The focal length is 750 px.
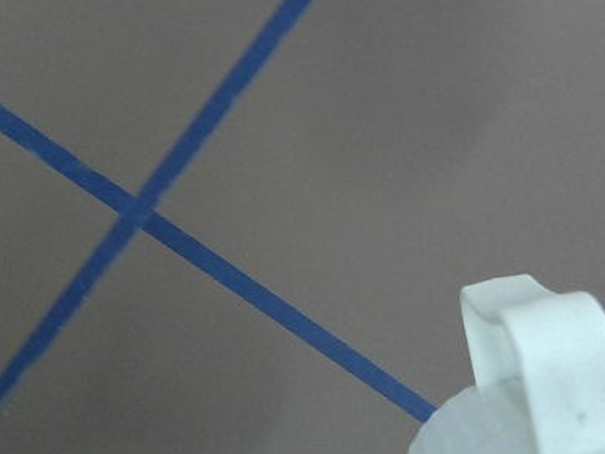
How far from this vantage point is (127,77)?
33.0cm

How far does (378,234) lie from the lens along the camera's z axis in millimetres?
341

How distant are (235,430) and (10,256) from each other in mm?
126

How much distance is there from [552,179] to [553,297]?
0.20 m

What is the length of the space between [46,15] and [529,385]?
265 mm

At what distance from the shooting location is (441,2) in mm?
327

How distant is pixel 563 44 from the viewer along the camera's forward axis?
0.33 meters

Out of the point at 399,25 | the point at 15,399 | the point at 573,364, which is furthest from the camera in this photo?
the point at 15,399

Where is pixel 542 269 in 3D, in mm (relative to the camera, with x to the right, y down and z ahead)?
(112, 20, 344)

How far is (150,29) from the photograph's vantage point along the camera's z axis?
0.33 meters

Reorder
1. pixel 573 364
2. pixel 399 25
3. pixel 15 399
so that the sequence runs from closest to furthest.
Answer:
pixel 573 364 < pixel 399 25 < pixel 15 399

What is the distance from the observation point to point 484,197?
0.34 metres

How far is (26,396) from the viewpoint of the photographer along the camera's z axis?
13.75 inches

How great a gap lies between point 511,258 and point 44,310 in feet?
0.69

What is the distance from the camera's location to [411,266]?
0.34 meters

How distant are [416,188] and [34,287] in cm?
17.4

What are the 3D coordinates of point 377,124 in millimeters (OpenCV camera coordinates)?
(33, -46, 334)

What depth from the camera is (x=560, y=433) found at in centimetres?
14.5

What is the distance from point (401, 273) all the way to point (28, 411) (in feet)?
0.59

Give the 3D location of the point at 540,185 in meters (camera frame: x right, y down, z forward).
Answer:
(0.109, -0.019, 0.339)

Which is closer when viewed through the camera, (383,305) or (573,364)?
(573,364)

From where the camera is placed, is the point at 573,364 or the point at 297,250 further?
the point at 297,250

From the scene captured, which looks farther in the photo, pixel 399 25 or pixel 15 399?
pixel 15 399
